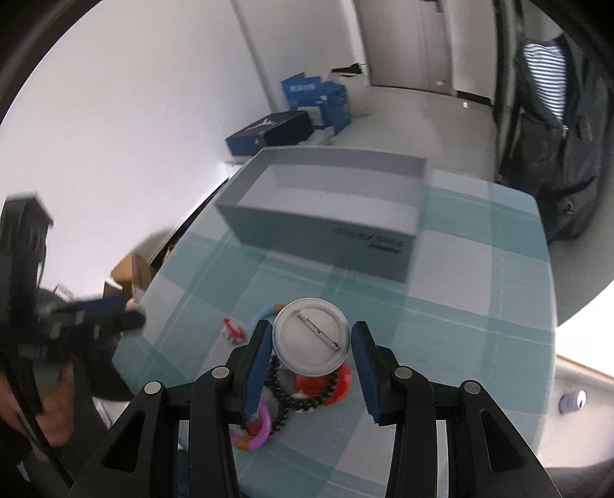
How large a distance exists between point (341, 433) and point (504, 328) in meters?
0.15

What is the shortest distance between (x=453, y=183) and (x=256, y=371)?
281 mm

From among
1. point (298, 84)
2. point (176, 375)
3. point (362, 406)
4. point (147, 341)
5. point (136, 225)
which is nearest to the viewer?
point (362, 406)

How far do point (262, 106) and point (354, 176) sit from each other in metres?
1.15

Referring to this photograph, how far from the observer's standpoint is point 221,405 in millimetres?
61

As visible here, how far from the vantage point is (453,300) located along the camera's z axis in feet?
0.55

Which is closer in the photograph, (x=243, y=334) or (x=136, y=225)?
(x=243, y=334)

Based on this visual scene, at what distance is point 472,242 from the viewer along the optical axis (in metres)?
0.19

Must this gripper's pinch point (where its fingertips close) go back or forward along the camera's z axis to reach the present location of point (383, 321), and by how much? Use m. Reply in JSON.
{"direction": "forward", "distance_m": 0.045}

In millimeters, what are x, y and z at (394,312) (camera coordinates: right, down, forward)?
(64, 37, 176)

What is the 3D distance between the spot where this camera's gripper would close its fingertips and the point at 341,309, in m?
0.06

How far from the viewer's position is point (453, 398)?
0.06 m

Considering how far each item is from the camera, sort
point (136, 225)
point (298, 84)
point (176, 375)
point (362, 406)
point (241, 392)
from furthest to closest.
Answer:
1. point (298, 84)
2. point (136, 225)
3. point (176, 375)
4. point (362, 406)
5. point (241, 392)

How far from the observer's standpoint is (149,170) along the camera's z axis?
0.71 m

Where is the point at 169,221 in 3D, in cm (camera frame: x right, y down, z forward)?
(-62.1, -18.6, 87.1)

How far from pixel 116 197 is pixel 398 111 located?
172.6 cm

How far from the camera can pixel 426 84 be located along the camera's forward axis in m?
1.54

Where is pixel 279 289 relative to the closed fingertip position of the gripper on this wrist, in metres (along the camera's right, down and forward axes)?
(-0.032, -0.014, 0.083)

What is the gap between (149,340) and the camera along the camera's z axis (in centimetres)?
20.8

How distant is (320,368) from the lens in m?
0.11

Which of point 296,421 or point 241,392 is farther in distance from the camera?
point 296,421

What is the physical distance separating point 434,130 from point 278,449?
5.055 ft

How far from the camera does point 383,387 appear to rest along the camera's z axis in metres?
0.07

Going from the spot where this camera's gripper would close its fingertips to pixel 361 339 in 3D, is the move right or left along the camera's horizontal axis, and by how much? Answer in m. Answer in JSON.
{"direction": "right", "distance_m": 0.020}

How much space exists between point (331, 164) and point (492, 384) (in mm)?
251

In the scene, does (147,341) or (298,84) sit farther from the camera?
(298,84)

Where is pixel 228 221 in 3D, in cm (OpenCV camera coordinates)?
(-8.6, -4.3, 22.5)
